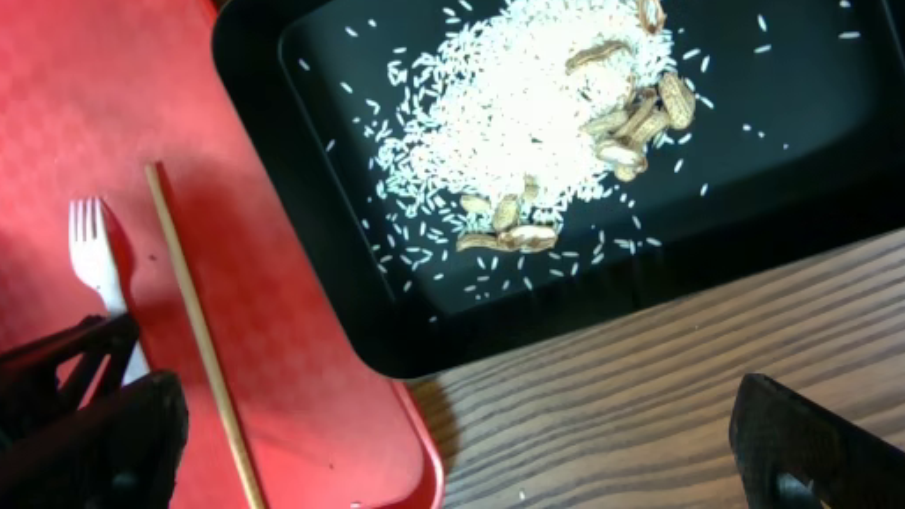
**Question:** Work out how much the end effector should move sideways and vertically to point at the black tray near (882, 110). Answer in millimetres.
**Answer:** Move the gripper 173 millimetres right and 5 millimetres up.

**Question:** How far into the scene is the red serving tray near (62, 92), counting from the camera? Answer in millimetres.
**Answer:** About 314 millimetres from the camera.

**Question:** For the red serving tray near (62, 92), what's the left/right correction for the gripper? Answer in millimetres.
**Answer:** 221 millimetres left, approximately.

